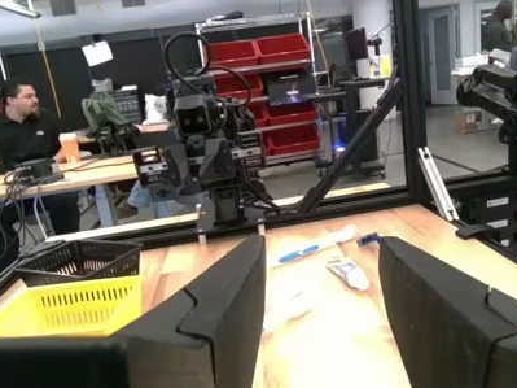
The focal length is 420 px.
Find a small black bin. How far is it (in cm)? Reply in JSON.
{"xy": [80, 260], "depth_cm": 68.4}
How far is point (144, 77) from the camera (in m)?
4.527
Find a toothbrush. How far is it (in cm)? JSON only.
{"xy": [337, 238], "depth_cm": 67.9}
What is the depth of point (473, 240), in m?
0.614
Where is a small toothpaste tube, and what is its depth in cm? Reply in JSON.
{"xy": [342, 266], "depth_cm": 56.7}
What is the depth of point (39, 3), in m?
4.339
